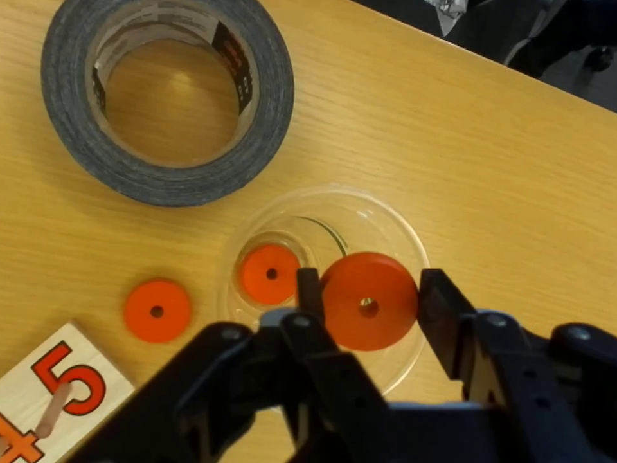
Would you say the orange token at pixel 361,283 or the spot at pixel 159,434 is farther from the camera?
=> The orange token at pixel 361,283
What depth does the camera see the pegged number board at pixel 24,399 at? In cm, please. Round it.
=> Approx. 25cm
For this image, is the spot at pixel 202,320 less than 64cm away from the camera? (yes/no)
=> Yes
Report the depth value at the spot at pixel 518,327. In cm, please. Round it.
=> Approx. 13cm
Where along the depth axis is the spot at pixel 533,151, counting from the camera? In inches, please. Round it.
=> Approx. 14in
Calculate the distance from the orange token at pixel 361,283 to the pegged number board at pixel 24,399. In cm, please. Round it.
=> Approx. 20cm
